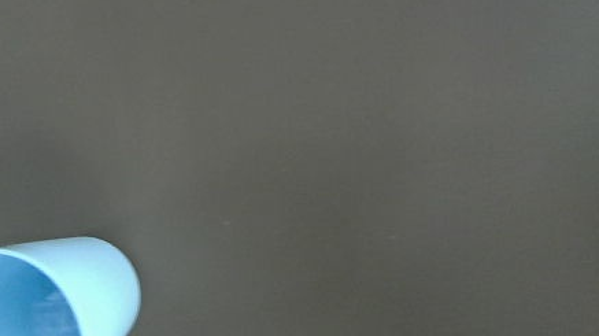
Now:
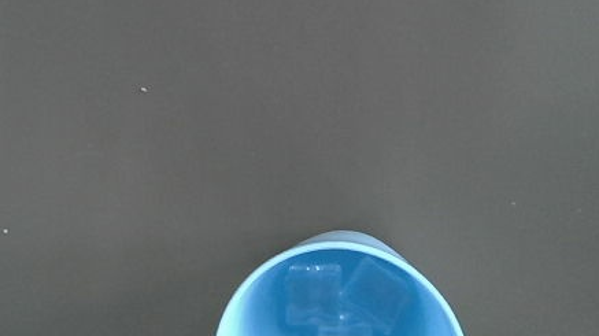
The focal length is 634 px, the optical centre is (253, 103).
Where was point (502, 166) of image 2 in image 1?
[219, 190]
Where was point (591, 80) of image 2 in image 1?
[292, 123]
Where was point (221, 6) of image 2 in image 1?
[9, 43]
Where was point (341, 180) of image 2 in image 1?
[95, 194]
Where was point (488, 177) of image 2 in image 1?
[208, 199]
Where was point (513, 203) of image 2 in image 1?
[226, 221]
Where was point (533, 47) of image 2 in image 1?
[249, 93]
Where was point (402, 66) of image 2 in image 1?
[147, 102]
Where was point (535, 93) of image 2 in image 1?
[248, 132]
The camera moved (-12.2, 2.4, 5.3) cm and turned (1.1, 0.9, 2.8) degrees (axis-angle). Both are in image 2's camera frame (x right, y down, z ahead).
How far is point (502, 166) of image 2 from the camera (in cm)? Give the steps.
Same point in image 1: (219, 190)
Lens distortion: small
With the camera's turn undone = (219, 190) rotated by (-1.1, -0.9, -2.8) degrees = (214, 204)
Parallax in x = 214 - 502 = -288 px
Pixels from centre = 214 - 253 = -39 px
Depth = (focal length · move right - pixels from centre · move ahead) / parallax = (634 · (-12.2) - (-39) · 5.3) / (-288) = (-7734.8 - (-206.7)) / (-288) = -7528.1 / (-288) = 26.1 cm
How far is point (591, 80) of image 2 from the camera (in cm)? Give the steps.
Same point in image 1: (292, 123)
Lens distortion: small
With the camera's turn undone = (292, 123) rotated by (-1.1, -0.9, -2.8) degrees = (283, 133)
Parallax in x = 283 - 591 = -308 px
Pixels from centre = 283 - 253 = 30 px
Depth = (focal length · move right - pixels from centre · move ahead) / parallax = (634 · (-12.2) - 30 · 5.3) / (-308) = (-7734.8 - 159) / (-308) = -7893.8 / (-308) = 25.6 cm
